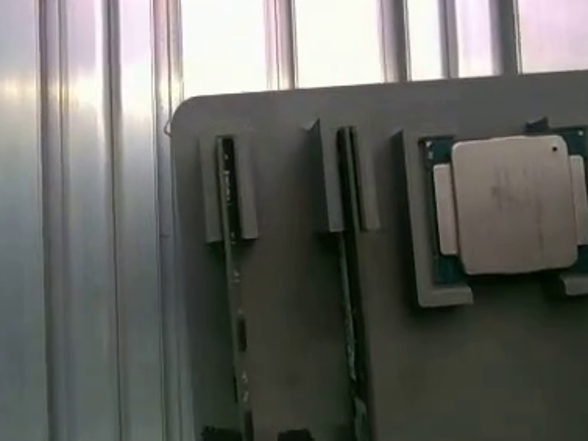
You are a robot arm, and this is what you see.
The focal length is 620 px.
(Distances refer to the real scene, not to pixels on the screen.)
### Distance, the spot at (x=357, y=432) to the spot at (x=529, y=407)?
~6.0 centimetres.

### Check: the grey holder block near (x=481, y=385) nearer than 50 centimetres to camera? (Y/N)
Y.

### Estimate how far the square silver processor near (x=513, y=204) lies from the spot at (x=529, y=309) in the physical scene.
~3.8 centimetres.

### Determine the distance from the spot at (x=89, y=64) to the grey holder block near (x=481, y=385).
~17.1 centimetres.

### In this picture, how far from the camera is the spot at (x=122, y=376)?
~20.1 centimetres.

### What is the distance between the camera and the square silver processor near (x=513, y=204)?
~20.0 centimetres.

